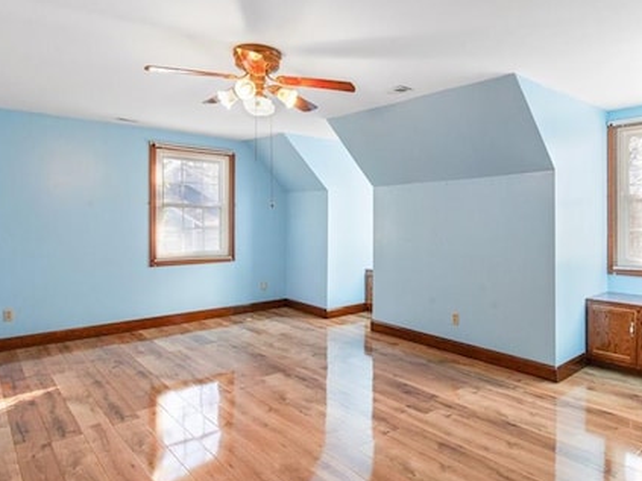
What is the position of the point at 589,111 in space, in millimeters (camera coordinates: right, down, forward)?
(2418, -1159, 3801)

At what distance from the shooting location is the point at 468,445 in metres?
2.65

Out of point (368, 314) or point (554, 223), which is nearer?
point (554, 223)

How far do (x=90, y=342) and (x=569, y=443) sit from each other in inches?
183

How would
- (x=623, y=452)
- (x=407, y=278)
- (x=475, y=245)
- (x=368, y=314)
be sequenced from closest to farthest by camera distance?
(x=623, y=452) < (x=475, y=245) < (x=407, y=278) < (x=368, y=314)

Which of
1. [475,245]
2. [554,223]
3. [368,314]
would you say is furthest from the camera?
[368,314]

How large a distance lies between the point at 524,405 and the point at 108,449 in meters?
2.65

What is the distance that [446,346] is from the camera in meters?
4.49

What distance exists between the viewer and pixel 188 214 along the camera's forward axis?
6022 millimetres

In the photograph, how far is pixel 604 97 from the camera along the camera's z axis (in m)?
3.58

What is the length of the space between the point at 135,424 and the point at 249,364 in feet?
4.12

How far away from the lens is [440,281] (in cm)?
455

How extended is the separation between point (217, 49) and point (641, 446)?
11.4 ft

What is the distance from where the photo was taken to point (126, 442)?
9.52 ft

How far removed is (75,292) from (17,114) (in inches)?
74.4

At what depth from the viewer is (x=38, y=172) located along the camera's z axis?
5.04 m

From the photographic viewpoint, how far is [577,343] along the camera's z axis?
383cm

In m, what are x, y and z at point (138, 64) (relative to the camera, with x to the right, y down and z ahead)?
(-1.23, -1.21, 3.25)

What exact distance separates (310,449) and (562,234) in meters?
2.58

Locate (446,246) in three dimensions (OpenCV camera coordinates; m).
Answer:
(1.27, 0.06, 4.47)

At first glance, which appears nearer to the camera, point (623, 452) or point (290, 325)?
point (623, 452)

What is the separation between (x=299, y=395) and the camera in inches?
139

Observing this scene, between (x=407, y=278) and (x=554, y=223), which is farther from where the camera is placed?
(x=407, y=278)
